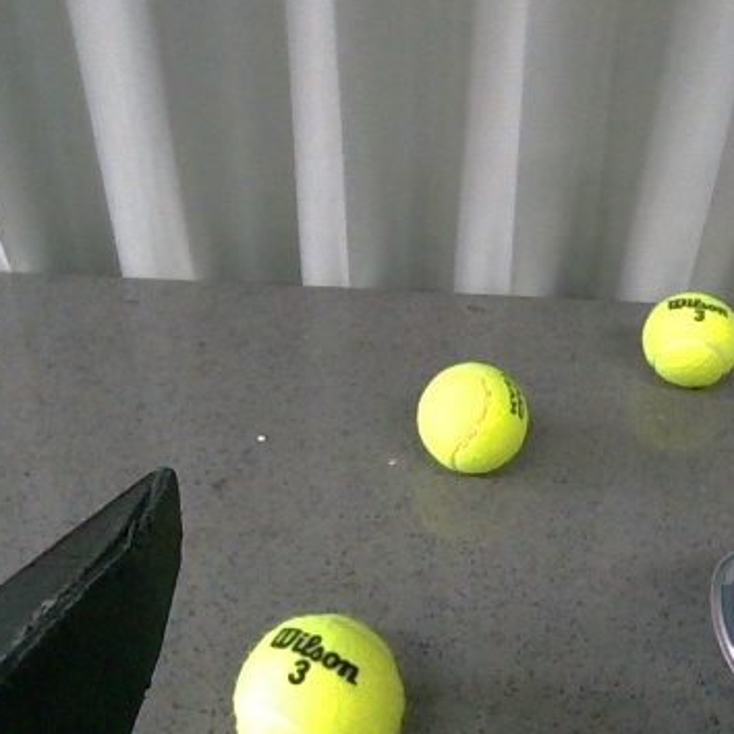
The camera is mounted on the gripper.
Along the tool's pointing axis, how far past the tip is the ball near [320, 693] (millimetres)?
126 millimetres more.

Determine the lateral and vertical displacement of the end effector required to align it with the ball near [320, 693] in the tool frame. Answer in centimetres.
Shift 5 centimetres left and 21 centimetres down.

